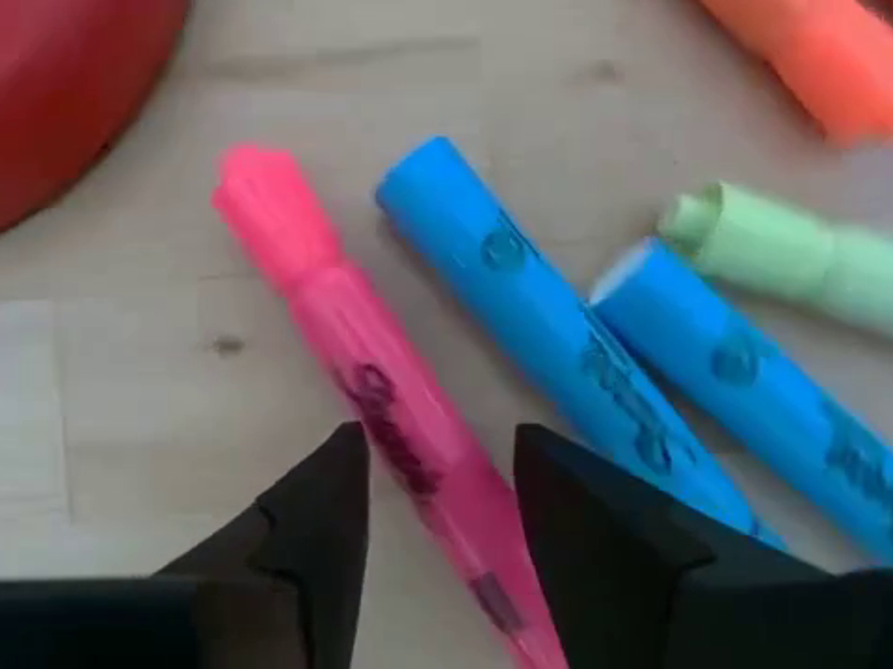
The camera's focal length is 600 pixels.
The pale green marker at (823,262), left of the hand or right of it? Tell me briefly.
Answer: That's right.
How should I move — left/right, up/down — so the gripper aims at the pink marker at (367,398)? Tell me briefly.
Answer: Translate 13 mm to the left and 7 mm up.
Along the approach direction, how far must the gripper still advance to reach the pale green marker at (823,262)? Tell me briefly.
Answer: Something like 21 mm.
